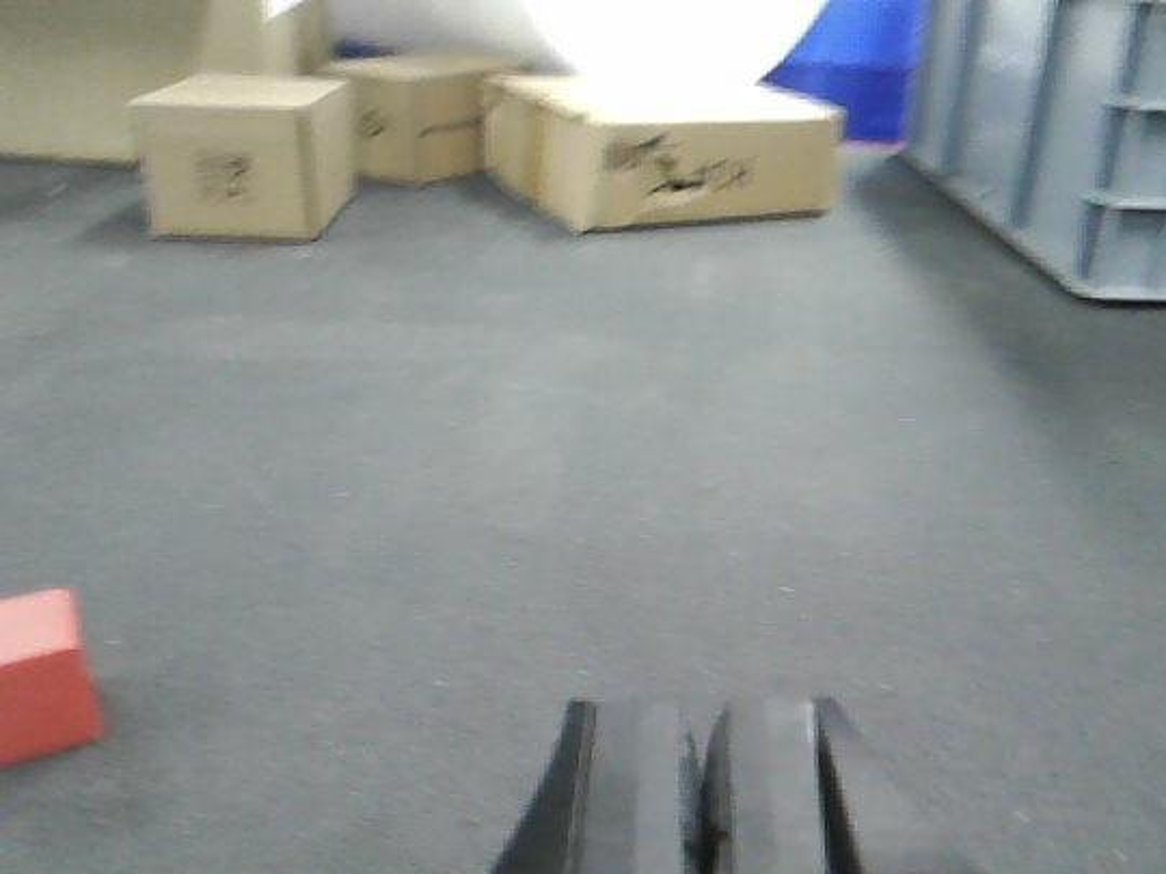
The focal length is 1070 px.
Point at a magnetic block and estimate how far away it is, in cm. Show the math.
Position in the image: (50, 711)
Endpoints: (18, 598), (53, 750)
Apparent span = sqrt((53 - 18)^2 + (750 - 598)^2) = 156 px
Actual span: about 4.7 cm
Depth = focal length * actual span / apparent span = 1070 * 4.7 / 156 = 32.2 cm
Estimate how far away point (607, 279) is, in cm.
75.7
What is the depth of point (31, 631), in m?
0.311
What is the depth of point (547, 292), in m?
0.722
